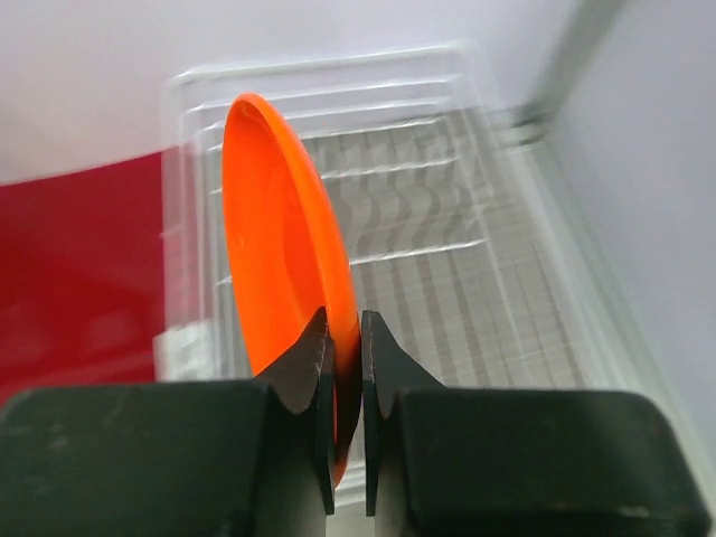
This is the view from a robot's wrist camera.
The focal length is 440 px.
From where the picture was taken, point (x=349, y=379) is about 10.6 cm away.
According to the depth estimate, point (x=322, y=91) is 47.9 cm from the camera.
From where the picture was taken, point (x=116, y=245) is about 46.5 cm away.
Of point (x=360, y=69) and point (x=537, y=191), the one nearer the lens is point (x=360, y=69).
